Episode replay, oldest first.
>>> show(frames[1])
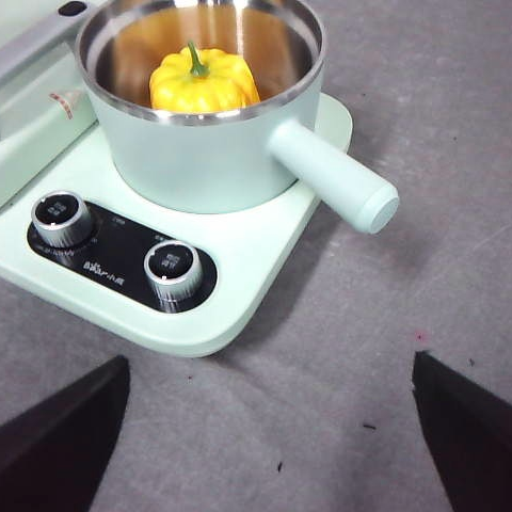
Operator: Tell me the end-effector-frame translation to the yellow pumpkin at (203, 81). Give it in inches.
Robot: Left by 2 inches, up by 2 inches and forward by 10 inches.
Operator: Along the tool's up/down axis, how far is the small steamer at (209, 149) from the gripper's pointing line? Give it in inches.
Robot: Up by 1 inch.
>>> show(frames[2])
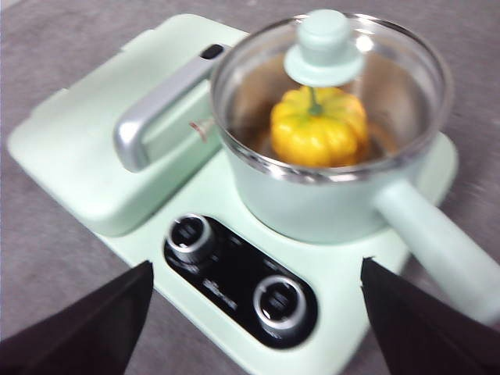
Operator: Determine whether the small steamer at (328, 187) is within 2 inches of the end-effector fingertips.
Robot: No.
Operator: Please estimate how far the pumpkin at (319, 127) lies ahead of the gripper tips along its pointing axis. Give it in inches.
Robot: 6 inches.
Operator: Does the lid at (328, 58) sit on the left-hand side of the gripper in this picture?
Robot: No.
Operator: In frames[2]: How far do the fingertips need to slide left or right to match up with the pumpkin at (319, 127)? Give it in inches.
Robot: Right by 2 inches.
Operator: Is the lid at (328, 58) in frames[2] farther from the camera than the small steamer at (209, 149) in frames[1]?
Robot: No.
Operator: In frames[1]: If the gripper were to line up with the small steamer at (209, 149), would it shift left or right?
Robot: Left.
